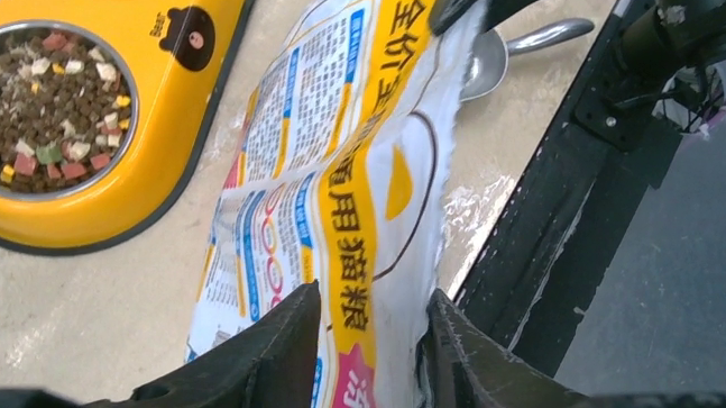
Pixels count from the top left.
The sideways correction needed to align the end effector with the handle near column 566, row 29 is 6 inches to the right.
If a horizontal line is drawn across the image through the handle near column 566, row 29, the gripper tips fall below it.
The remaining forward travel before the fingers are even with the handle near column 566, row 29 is 13 inches.
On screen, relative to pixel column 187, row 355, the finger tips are higher.
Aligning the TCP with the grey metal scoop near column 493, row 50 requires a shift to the right.
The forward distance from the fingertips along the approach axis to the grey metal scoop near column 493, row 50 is 13 inches.
